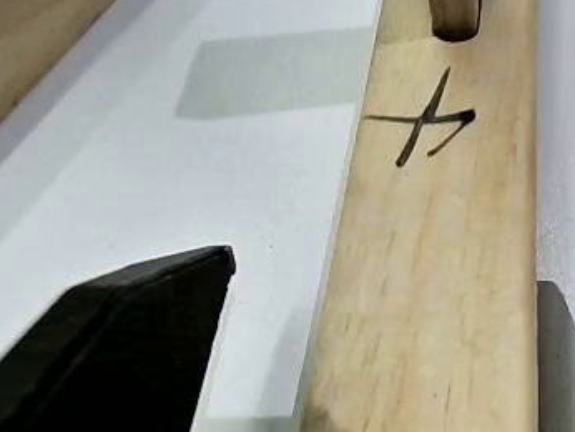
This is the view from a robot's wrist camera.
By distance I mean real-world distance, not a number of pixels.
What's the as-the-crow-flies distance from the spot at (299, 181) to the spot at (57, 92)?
approx 8.0 centimetres
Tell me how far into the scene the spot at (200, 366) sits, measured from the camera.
I'd estimate 9.4 centimetres.
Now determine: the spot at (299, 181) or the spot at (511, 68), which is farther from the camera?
It's the spot at (299, 181).
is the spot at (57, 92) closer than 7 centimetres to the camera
no
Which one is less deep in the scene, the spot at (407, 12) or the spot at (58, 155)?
The spot at (407, 12) is the nearer one.
